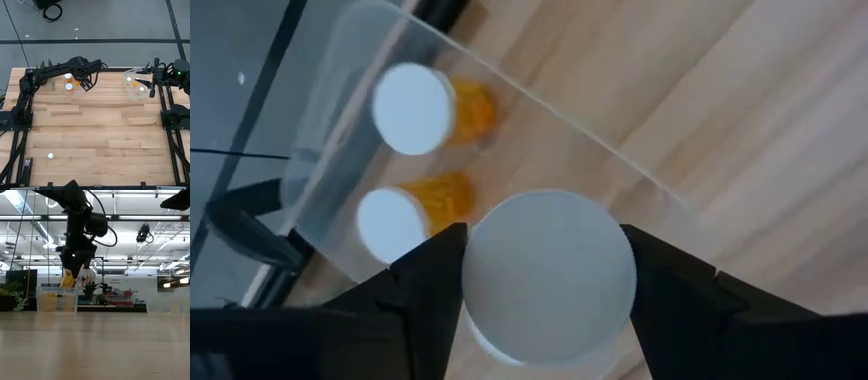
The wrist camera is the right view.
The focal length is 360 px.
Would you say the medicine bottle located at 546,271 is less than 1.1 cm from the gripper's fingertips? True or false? False
